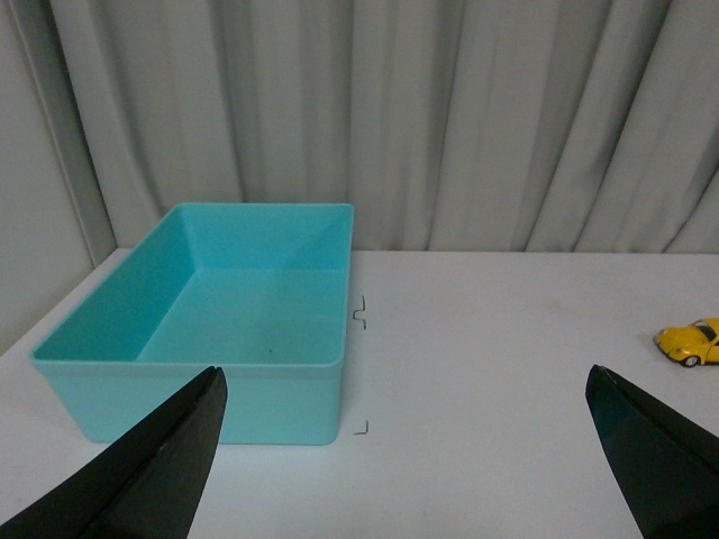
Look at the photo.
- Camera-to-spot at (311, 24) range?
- ~51.5 cm
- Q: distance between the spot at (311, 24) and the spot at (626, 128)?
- ~41.8 cm
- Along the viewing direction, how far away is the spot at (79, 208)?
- ~59.0 cm
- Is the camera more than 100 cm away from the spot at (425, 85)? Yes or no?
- no
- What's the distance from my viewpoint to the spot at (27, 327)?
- ~52.8 cm
